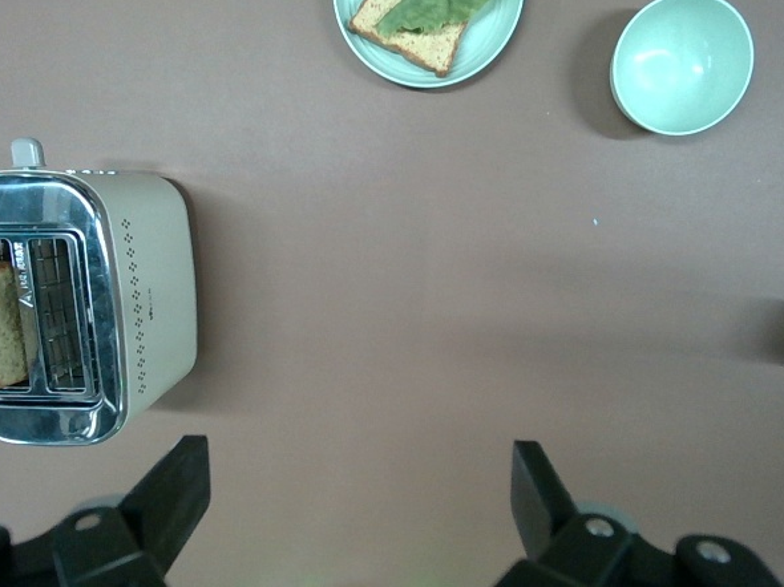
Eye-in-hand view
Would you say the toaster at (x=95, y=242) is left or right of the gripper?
Left.

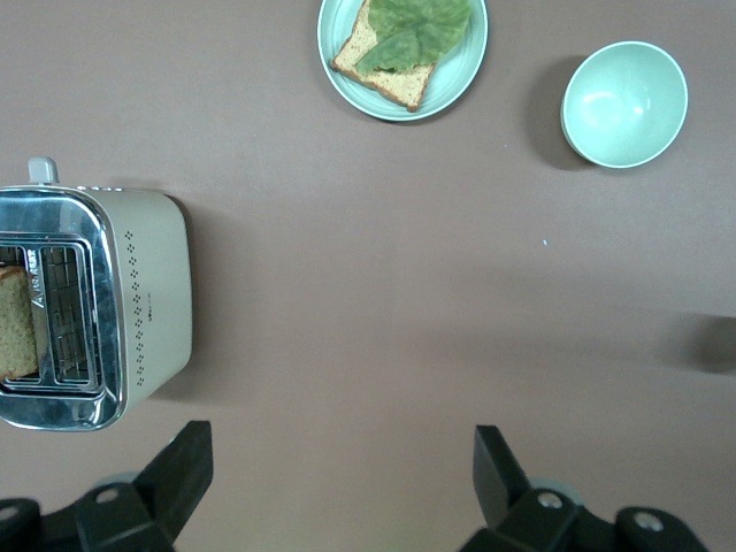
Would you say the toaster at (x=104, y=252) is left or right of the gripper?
Left.

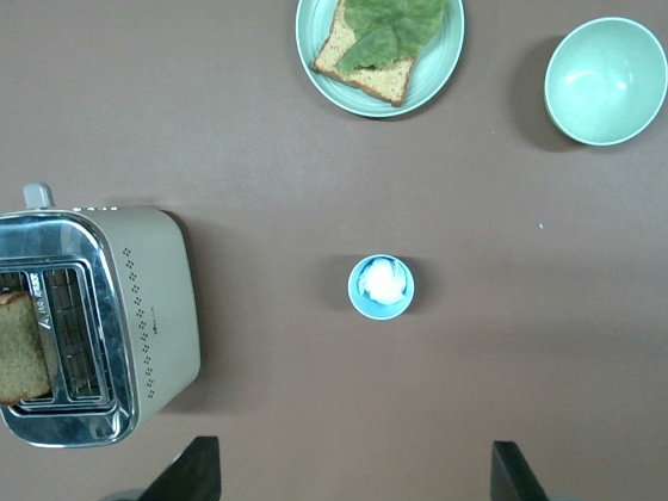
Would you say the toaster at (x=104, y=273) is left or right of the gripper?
Left.

